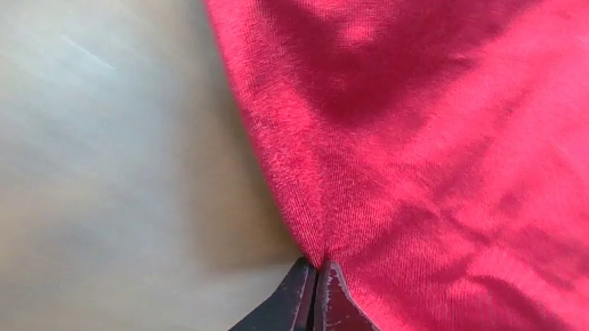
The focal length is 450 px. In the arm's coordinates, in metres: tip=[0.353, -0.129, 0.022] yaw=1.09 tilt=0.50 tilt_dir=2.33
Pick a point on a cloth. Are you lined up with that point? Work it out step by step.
Cloth: pixel (468, 91)
Spot straight below the gripper: (314, 255)
Error right in the image ≈ 0.050 m
Error up in the image ≈ 0.056 m
Image right, in the arm's axes = (cos(yaw), sin(yaw)) = (cos(1.09), sin(1.09)) = (0.462, 0.887)
Image up, in the arm's axes = (-sin(yaw), cos(yaw)) = (-0.887, 0.462)
Move = error right × image right + error up × image up = 0.050 × (0.462, 0.887) + 0.056 × (-0.887, 0.462) = (-0.027, 0.070) m
New position = tip + move = (0.353, -0.129) + (-0.027, 0.070) = (0.326, -0.059) m
Length of the move = √((-0.027)² + 0.070²) = 0.075 m
Lined up (within 0.02 m)? 0.075 ≥ 0.02, so no
